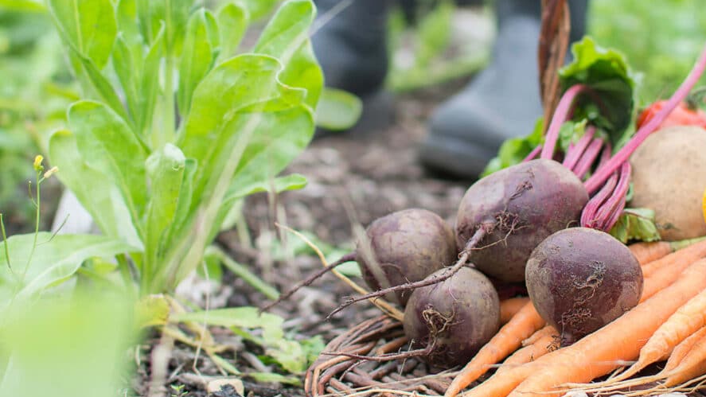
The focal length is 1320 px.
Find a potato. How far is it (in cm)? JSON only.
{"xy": [676, 177], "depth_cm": 86.7}
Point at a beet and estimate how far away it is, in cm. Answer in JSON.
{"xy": [517, 214], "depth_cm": 80.0}
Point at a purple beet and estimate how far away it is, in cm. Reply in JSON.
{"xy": [582, 281], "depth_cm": 76.1}
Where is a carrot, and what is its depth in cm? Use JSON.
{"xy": [573, 363], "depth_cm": 77.0}
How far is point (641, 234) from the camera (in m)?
0.859
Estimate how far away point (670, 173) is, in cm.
86.9
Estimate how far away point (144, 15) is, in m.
0.870
